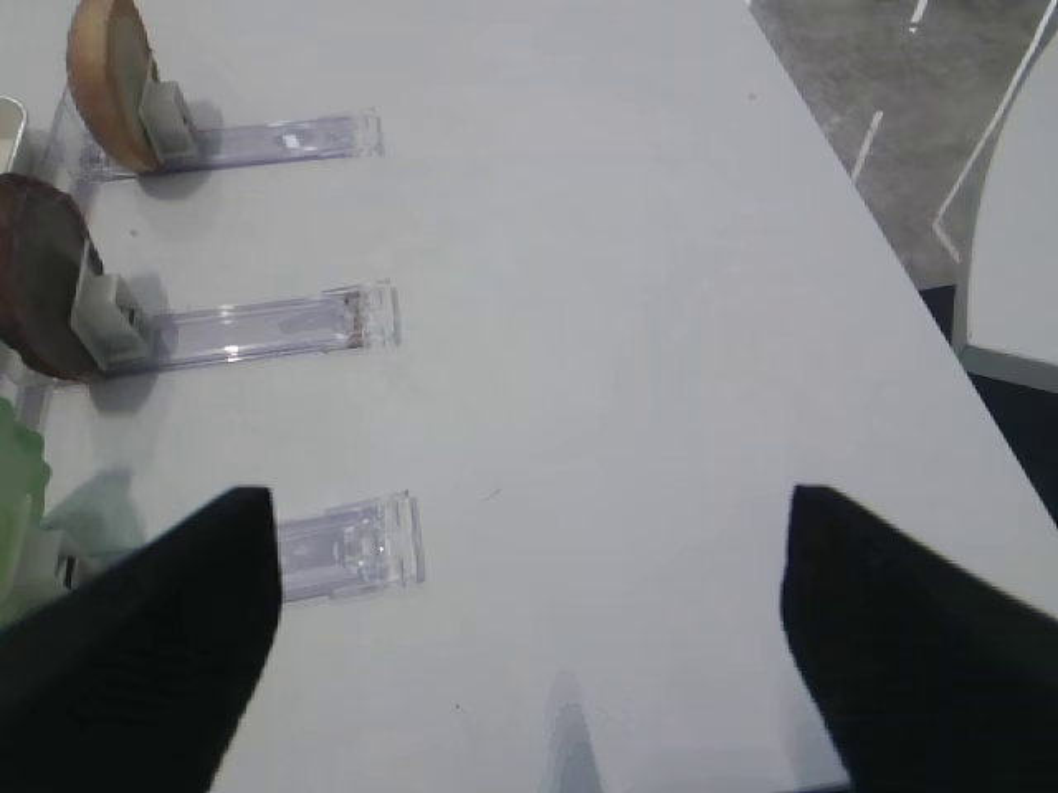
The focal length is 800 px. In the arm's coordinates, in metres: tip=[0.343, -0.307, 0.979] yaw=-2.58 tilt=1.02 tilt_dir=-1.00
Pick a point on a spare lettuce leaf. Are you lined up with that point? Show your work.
Spare lettuce leaf: at (15, 473)
Spot straight below the gripper: (536, 789)
Gap right in the image ≈ -0.191 m
Gap up in the image ≈ 0.097 m
Image right, in the arm's axes = (cos(yaw), sin(yaw)) = (cos(-2.58), sin(-2.58)) = (-0.846, -0.533)
Image up, in the arm's axes = (-sin(yaw), cos(yaw)) = (0.533, -0.846)
Move = gap right × image right + gap up × image up = -0.191 × (-0.846, -0.533) + 0.097 × (0.533, -0.846) = (0.213, 0.020) m
New position = tip + move = (0.343, -0.307) + (0.213, 0.020) = (0.556, -0.287) m
Length of the move = √(0.213² + 0.020²) = 0.214 m
Lined up (within 0.02 m)? 0.214 ≥ 0.02, so no
